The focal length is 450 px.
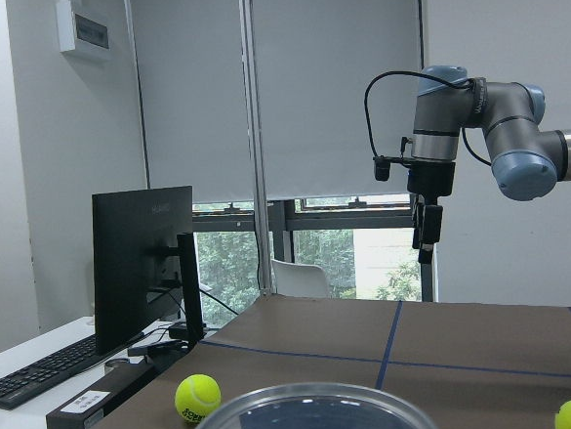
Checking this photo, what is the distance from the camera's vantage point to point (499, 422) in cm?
64.7

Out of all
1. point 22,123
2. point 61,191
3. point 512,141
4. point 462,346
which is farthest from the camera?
point 61,191

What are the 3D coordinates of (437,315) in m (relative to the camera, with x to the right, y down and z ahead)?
(0.368, 0.243, 1.106)

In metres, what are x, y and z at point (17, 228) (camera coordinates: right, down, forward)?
(-1.225, 0.062, 2.046)

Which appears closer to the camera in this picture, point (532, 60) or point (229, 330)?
point (229, 330)

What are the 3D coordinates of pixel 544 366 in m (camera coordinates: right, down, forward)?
(0.457, 0.269, 0.809)

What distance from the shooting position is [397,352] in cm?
90.4

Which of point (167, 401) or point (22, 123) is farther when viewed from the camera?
point (22, 123)

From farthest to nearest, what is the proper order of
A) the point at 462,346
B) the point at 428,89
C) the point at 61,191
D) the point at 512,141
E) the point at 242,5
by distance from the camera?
the point at 61,191 → the point at 242,5 → the point at 462,346 → the point at 428,89 → the point at 512,141

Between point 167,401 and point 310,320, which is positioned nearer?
point 167,401

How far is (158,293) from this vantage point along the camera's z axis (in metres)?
1.11

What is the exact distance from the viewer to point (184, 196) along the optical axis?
4.160ft

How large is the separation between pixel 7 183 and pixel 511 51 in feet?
7.82

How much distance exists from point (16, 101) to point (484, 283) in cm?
233.2

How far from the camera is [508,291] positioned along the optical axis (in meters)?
2.19

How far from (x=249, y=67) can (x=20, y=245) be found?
144.5cm

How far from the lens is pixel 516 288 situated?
217.4 cm

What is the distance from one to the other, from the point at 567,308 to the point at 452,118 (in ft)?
2.31

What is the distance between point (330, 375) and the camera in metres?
0.82

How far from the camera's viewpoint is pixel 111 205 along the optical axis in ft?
2.99

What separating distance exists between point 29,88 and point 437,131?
2.02 m

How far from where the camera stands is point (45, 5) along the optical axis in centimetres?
216.1

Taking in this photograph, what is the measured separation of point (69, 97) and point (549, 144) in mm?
2272
